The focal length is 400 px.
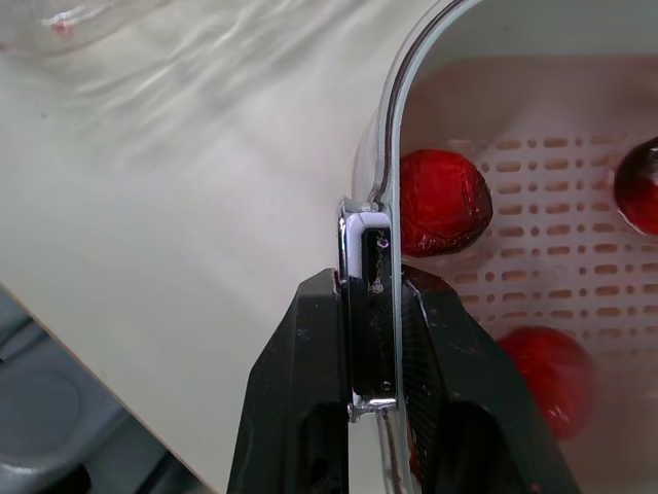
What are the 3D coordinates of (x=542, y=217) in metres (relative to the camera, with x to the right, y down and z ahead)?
(0.075, -0.010, 0.141)

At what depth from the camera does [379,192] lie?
0.08 m

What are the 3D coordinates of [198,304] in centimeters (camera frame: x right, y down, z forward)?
(-5.0, 2.2, 15.6)

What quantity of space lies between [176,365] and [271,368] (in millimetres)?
107

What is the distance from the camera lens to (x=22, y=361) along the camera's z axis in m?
0.28

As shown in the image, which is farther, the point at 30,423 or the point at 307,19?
the point at 30,423

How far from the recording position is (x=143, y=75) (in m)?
0.15

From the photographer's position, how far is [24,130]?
151 mm

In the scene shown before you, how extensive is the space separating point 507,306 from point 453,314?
8.1 centimetres

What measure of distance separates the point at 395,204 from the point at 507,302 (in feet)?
0.27

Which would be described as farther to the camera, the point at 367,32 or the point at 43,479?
the point at 43,479

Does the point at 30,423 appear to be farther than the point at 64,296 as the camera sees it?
Yes

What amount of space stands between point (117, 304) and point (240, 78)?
0.10 meters

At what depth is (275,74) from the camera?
156 millimetres

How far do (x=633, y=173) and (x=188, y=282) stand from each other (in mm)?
163

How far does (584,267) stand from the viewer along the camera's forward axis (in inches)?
5.64

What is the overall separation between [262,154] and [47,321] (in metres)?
0.10

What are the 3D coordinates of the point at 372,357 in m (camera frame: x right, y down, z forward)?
(0.008, 0.021, 0.077)

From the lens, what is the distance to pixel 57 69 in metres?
0.15

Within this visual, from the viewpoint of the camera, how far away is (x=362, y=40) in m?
0.16

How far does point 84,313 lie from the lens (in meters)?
0.15
